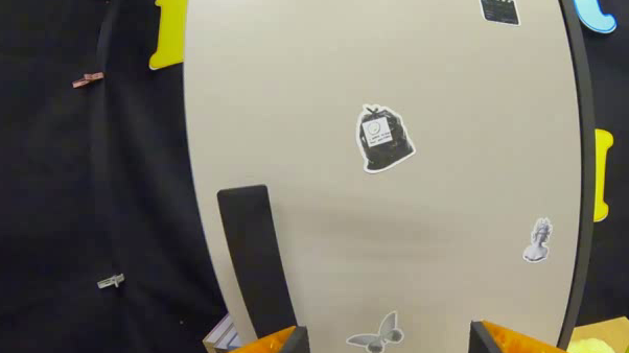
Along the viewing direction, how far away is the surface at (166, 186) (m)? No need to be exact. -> 0.89 m
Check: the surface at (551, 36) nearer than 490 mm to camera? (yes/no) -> yes
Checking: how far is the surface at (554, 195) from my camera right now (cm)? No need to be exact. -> 27 cm
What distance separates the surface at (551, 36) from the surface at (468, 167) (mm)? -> 179 mm
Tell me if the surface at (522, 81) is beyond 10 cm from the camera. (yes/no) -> yes
